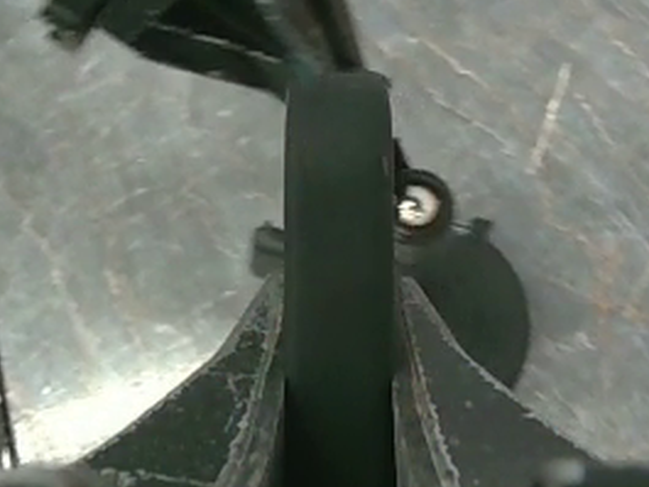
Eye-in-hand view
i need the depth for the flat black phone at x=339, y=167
11.4 cm
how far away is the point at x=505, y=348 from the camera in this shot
45.9 cm
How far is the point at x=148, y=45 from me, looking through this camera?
29.6 cm
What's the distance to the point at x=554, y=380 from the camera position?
46.6 cm
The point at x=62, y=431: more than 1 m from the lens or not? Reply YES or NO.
NO
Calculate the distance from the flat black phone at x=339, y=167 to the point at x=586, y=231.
39.7 cm
